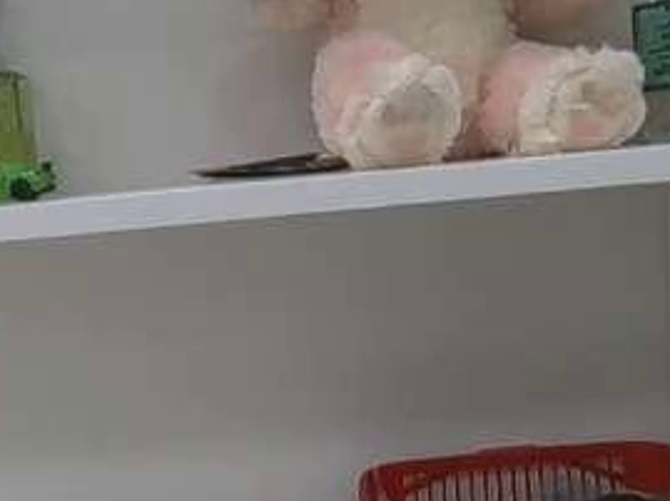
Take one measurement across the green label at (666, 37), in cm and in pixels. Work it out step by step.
Physical size ≈ 5.1 cm
Edges: (666, 1), (666, 88)
Size in the image = 88 - 1 = 87 px
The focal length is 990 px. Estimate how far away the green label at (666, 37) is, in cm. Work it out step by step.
Depth = focal length · physical size / size in the image = 990 · 5.1 / 87 = 58.0 cm
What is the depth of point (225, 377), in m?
0.752
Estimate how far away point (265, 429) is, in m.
0.759
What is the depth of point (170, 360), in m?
0.749
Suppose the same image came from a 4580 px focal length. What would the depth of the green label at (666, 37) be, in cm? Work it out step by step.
Depth = focal length · physical size / size in the image = 4580 · 5.1 / 87 = 268.5 cm
